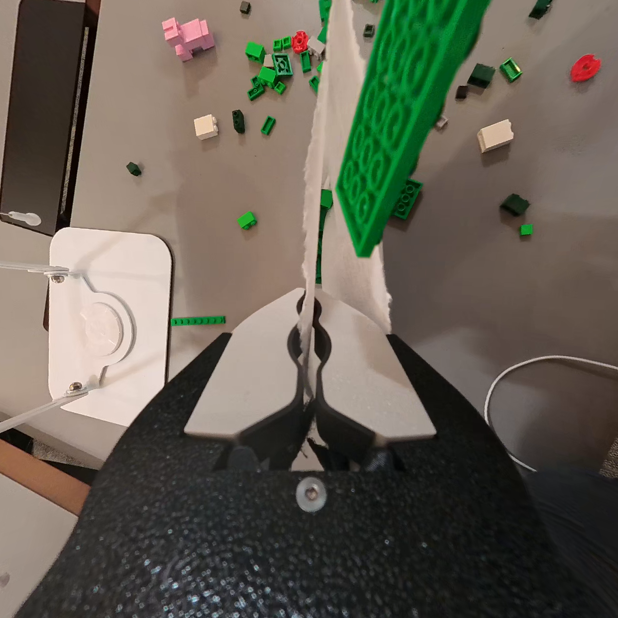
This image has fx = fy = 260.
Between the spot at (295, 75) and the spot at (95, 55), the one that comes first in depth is the spot at (295, 75).
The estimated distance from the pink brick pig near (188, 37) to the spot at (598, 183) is 0.38 m.
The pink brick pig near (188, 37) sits 0.25 m from the camera.
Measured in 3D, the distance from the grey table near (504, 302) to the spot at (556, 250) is 0.05 m.
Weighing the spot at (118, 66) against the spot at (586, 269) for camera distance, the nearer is the spot at (586, 269).
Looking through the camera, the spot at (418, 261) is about 0.24 m away.
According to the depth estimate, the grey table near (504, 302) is 0.22 m from the camera.
